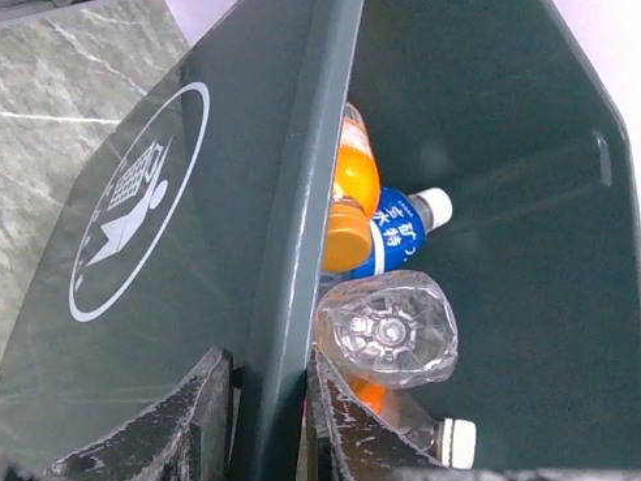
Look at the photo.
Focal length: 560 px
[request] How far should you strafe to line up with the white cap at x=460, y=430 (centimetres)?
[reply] 10.7 centimetres right
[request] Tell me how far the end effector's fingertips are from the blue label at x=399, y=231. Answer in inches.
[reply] roughly 10.4 inches
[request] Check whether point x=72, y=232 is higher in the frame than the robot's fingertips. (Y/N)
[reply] Y
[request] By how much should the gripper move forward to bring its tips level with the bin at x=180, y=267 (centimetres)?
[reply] roughly 5.8 centimetres
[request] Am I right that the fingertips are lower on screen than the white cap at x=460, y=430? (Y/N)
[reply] N
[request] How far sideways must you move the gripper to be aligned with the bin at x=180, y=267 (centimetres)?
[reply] 3.7 centimetres left
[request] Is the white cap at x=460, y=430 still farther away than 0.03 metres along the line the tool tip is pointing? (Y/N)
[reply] Y
